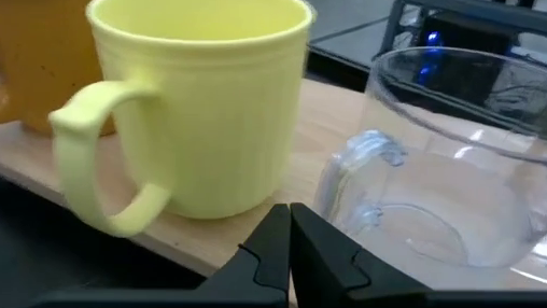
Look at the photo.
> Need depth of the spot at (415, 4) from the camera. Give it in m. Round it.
2.25 meters
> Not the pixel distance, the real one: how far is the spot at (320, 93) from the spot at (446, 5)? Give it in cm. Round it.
221 centimeters
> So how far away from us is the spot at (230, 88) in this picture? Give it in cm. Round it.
12 centimeters
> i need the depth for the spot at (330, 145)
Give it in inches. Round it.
9 inches
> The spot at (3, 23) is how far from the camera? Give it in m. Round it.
0.16 meters
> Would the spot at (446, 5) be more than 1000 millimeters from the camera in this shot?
yep
